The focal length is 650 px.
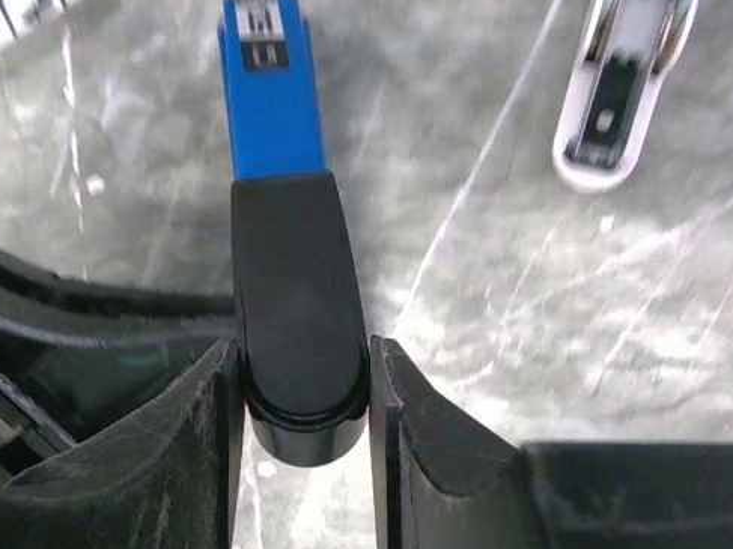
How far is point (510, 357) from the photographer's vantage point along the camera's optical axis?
0.248 m

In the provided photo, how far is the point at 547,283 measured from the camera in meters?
0.239

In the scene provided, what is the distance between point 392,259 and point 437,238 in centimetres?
1.9

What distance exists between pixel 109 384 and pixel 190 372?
10.1 centimetres

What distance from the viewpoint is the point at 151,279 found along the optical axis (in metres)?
0.274

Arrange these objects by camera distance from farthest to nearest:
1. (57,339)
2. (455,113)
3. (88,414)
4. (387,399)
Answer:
1. (455,113)
2. (88,414)
3. (57,339)
4. (387,399)

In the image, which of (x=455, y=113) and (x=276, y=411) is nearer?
(x=276, y=411)

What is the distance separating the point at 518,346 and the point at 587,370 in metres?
0.026

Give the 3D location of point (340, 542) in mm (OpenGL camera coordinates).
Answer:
(-11, -117, -284)

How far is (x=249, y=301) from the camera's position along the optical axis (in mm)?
141

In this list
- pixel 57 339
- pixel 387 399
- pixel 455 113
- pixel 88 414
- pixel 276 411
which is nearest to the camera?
pixel 387 399

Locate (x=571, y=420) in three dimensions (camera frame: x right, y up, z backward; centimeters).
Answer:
(7.7, -5.5, -24.9)

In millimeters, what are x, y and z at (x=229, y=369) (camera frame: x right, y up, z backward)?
(-28, -19, -132)

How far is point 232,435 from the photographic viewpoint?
13.4 cm

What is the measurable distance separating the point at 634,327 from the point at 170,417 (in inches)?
7.36

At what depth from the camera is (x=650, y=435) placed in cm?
24.4

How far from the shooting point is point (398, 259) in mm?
249

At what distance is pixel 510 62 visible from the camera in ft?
0.737

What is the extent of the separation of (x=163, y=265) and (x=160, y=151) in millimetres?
47

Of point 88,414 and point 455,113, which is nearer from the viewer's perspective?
point 88,414

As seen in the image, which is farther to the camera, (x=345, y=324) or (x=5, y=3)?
(x=5, y=3)

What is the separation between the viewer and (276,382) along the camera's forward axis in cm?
13.8

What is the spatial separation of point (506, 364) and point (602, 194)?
2.80 inches
